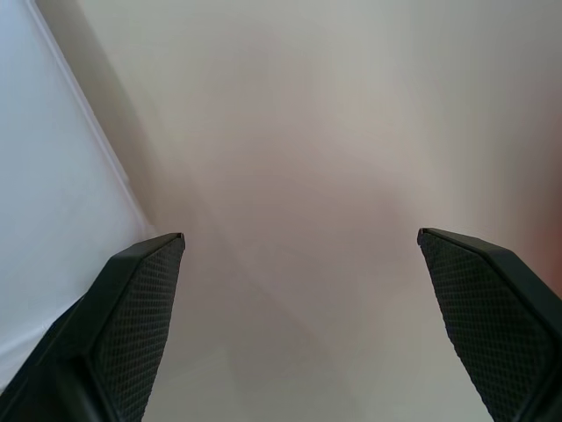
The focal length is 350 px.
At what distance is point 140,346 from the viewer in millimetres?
68

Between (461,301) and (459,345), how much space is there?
0.035 ft

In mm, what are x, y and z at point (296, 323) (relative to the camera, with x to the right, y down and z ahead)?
(6, 36, 108)

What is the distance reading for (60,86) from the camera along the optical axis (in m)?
0.10

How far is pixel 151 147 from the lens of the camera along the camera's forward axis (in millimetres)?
113

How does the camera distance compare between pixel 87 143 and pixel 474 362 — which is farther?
pixel 87 143

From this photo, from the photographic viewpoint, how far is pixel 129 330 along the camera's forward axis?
0.210 ft

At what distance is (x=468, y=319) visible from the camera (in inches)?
2.98

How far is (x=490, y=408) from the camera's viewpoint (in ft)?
0.23

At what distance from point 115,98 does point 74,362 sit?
3.46 inches

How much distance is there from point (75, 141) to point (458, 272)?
108 mm

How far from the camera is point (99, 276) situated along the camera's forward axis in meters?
0.07

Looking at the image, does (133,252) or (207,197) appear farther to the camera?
(207,197)

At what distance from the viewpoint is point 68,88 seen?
0.341 ft

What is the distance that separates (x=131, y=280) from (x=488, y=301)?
0.07 metres

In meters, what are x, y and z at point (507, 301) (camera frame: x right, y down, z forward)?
(0.043, 0.017, 0.063)

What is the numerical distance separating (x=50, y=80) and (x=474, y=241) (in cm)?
12.4

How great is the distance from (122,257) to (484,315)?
0.250ft

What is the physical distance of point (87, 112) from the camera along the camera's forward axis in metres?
0.10

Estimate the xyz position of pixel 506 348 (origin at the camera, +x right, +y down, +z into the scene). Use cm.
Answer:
(4.3, 2.6, 6.4)

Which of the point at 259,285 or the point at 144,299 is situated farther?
the point at 259,285
